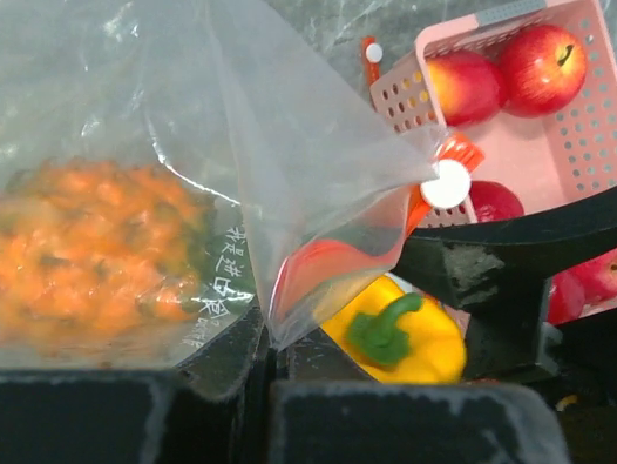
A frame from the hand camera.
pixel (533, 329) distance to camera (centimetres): 19.1
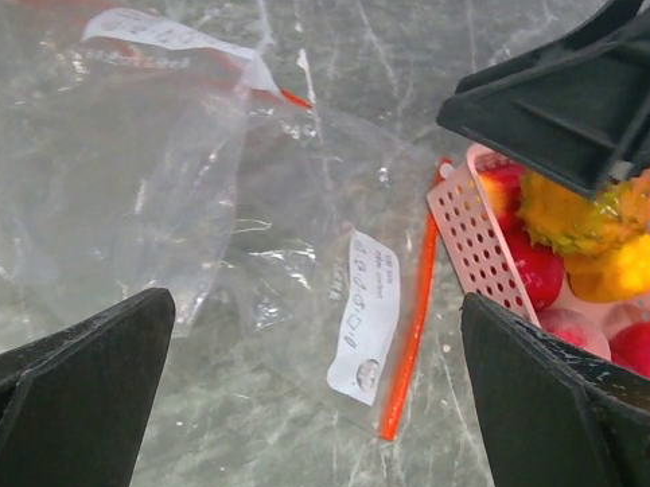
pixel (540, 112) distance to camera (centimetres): 23.1
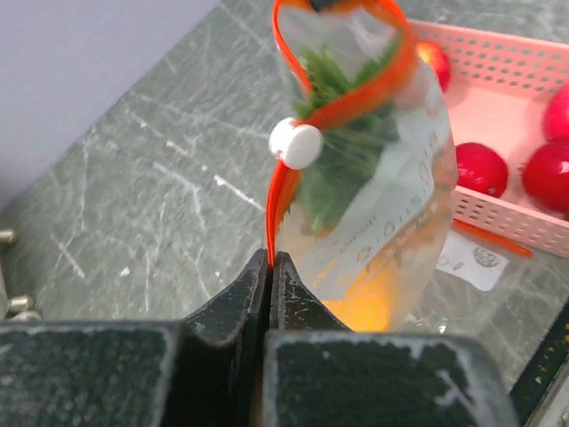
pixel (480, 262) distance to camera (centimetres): 39.8
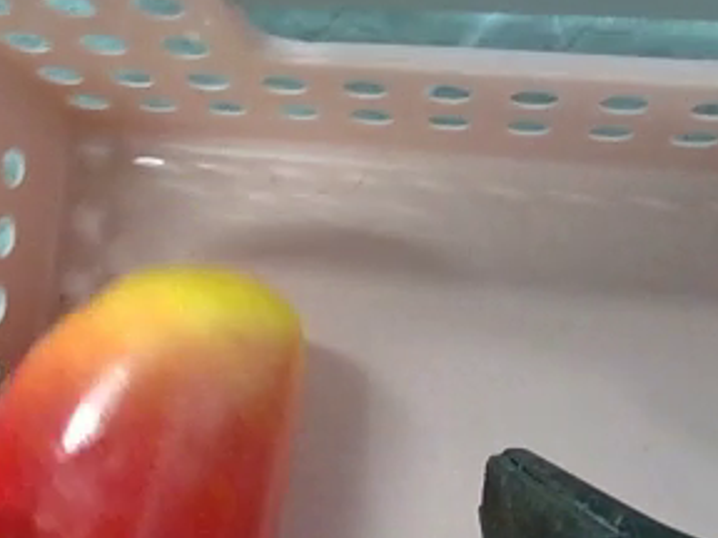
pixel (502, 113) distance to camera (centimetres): 18.2
